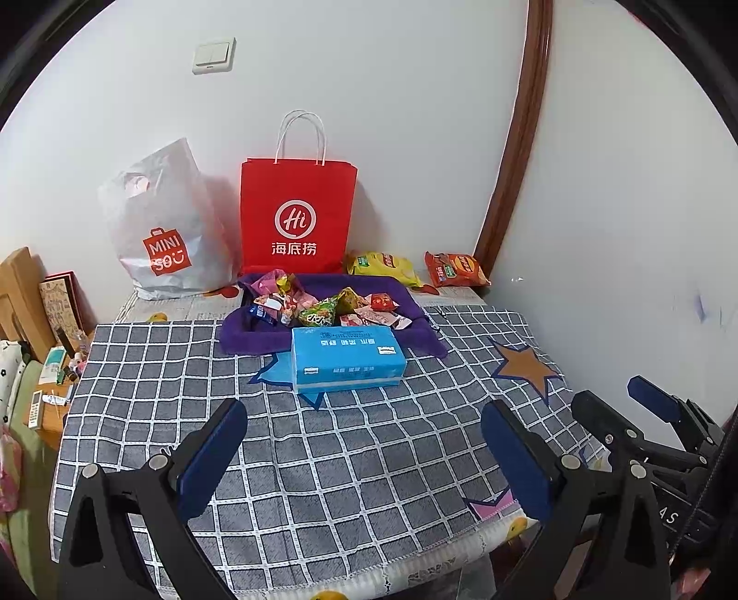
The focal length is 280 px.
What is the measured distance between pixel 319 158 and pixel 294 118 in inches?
4.55

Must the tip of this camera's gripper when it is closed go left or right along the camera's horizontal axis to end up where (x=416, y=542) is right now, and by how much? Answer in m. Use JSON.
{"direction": "right", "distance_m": 0.057}

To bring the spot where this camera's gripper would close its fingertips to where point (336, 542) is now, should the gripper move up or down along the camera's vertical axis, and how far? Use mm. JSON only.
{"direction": "down", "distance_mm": 194}

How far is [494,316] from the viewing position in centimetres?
65.7

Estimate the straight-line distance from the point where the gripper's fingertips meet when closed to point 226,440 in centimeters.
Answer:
6.6

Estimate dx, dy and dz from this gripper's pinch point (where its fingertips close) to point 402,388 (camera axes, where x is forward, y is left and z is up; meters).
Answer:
(0.296, -0.060, -0.070)

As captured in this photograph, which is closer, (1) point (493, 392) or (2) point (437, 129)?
(1) point (493, 392)

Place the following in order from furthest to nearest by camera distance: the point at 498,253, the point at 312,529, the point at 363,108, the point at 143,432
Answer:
the point at 498,253 → the point at 363,108 → the point at 143,432 → the point at 312,529

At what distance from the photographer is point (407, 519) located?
0.260m

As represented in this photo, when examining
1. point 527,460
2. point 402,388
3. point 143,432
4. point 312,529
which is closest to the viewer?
point 527,460

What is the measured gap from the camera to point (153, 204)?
0.370 metres

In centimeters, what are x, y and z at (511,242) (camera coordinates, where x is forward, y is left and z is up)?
(75.0, -44.3, 23.5)

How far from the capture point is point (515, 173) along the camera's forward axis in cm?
65.7

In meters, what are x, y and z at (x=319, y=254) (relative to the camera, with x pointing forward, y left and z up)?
(0.600, 0.097, 0.144)

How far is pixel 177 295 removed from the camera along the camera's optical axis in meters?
0.515

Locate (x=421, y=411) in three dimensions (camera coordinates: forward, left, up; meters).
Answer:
(0.395, -0.084, -0.133)

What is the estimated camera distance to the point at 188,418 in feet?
1.000

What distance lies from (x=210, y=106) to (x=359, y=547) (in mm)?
779

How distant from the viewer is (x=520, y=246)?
0.713 meters

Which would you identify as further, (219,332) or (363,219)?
(363,219)

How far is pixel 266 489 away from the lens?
25.6 centimetres

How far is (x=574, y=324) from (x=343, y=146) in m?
0.690

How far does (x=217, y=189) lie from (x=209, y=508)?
2.001 ft

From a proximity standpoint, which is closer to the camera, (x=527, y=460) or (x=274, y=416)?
(x=527, y=460)

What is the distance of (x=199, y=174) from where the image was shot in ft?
1.408

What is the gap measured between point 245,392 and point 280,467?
0.128 metres

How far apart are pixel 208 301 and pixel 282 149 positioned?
36.5cm
